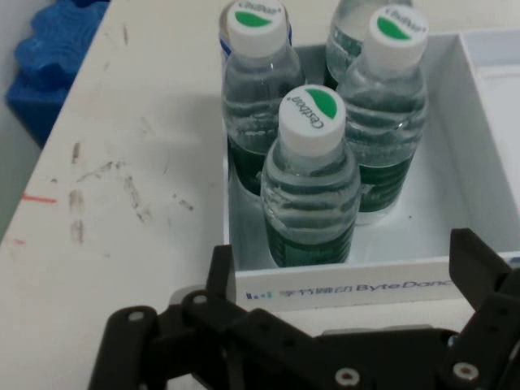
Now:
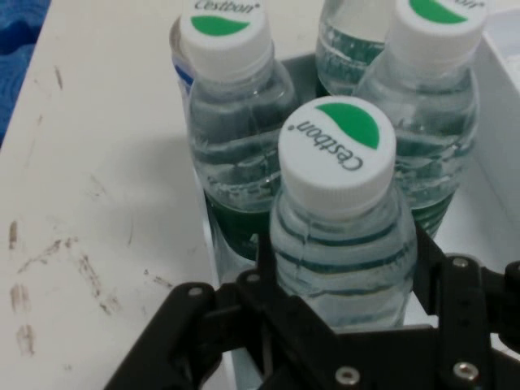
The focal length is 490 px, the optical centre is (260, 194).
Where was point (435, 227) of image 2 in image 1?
[393, 188]
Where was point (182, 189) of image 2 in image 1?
[210, 138]
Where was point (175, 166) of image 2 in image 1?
[207, 119]
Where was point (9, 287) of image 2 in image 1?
[69, 191]
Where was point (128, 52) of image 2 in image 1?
[183, 20]
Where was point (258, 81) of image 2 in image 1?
[275, 60]
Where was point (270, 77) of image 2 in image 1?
[283, 58]
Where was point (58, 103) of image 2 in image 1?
[121, 54]
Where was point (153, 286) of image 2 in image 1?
[178, 206]
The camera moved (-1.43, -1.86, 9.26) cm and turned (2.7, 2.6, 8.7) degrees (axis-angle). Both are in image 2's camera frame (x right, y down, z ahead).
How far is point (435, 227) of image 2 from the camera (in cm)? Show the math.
Same point in image 1: (393, 188)
Lens distortion: small
Without the rotation = (393, 188) rotated by (-2.7, -2.6, -8.7) degrees = (369, 193)
Shift in x = 369 − 435 = -66 px
Pixels from centre = 369 − 260 = 109 px
Depth = (focal length × move right − pixels from centre × move ahead) ÷ shift = (490 × (-1.43) − 109 × 9.26) ÷ (-66) = (-700.7 − 1009.34) ÷ (-66) = -1710.04 ÷ (-66) = 25.9 cm
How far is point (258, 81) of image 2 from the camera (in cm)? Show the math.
Same point in image 1: (275, 60)
Lens distortion: small
Without the rotation = (275, 60) rotated by (-2.7, -2.6, -8.7) degrees = (234, 85)
Shift in x = 234 − 258 = -24 px
Pixels from centre = 234 − 260 = -26 px
Depth = (focal length × move right − pixels from centre × move ahead) ÷ shift = (490 × (-1.43) − (-26) × 9.26) ÷ (-24) = (-700.7 − (-240.76)) ÷ (-24) = -459.94 ÷ (-24) = 19.2 cm
